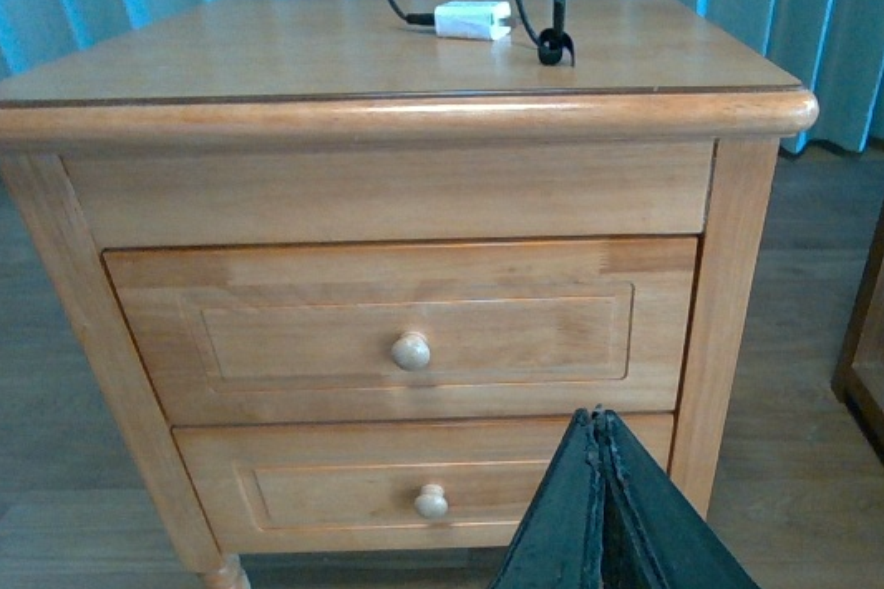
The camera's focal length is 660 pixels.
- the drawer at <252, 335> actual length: 37.1 cm
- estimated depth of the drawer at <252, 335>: 44.2 cm
